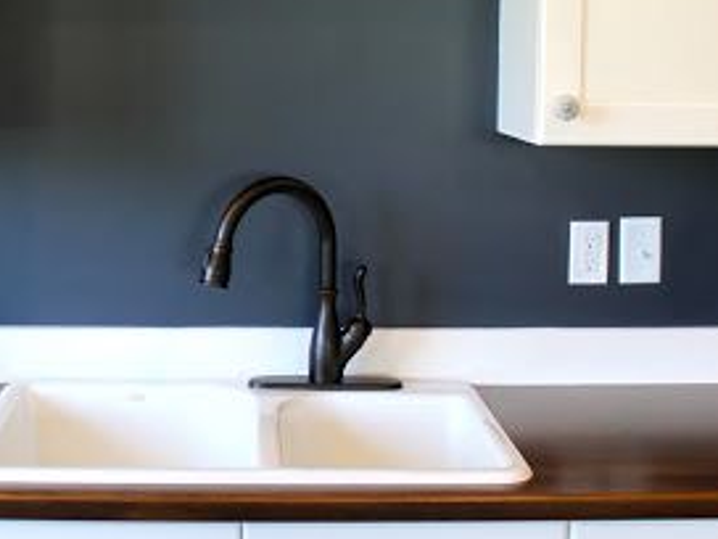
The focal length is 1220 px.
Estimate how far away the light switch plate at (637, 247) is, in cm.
213.9
